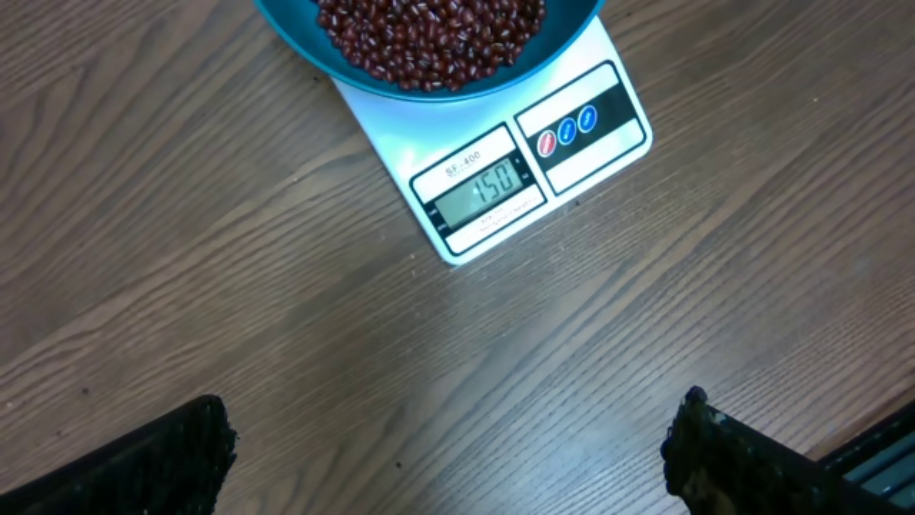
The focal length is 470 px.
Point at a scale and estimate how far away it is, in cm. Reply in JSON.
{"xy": [493, 156], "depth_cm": 27.9}
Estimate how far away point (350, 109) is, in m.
0.269
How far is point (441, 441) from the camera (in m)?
0.318
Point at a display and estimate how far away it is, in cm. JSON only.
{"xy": [493, 185], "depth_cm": 28.5}
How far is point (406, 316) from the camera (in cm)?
30.7
